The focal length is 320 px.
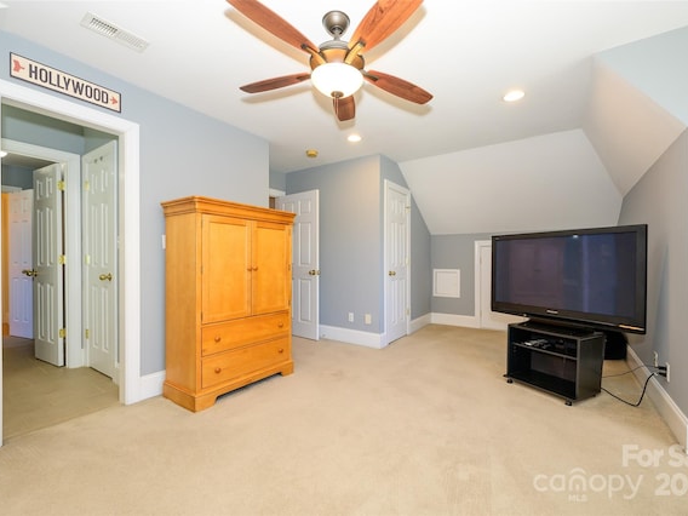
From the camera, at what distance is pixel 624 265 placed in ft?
7.34

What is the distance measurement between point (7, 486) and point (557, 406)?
3306 mm

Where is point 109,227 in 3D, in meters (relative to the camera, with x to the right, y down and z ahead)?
(-2.07, -0.27, 2.96)

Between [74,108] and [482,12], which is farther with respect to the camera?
[74,108]

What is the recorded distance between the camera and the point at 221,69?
7.56 feet

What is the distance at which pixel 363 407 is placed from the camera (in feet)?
7.84

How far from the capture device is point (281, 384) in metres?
2.85

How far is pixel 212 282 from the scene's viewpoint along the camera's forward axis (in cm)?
251

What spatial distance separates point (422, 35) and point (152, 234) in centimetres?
242

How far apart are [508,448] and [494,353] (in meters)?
2.01

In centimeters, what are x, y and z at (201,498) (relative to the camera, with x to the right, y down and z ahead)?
(-65, 111, 152)

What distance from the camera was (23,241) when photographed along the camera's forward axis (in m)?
4.34

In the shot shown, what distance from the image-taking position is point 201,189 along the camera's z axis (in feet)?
9.79

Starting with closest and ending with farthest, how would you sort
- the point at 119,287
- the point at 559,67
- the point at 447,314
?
1. the point at 559,67
2. the point at 119,287
3. the point at 447,314

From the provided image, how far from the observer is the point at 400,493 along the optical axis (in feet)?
4.93

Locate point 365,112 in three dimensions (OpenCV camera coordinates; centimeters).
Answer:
(20, -131, 288)

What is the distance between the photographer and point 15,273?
4.61m

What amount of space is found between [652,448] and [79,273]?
4.80 meters

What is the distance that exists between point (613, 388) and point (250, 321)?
124 inches

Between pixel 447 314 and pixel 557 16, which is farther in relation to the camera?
pixel 447 314

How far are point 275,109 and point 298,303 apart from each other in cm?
267

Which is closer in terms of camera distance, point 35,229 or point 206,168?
point 206,168

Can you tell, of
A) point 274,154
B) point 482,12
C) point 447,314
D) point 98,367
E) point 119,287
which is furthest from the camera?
point 447,314
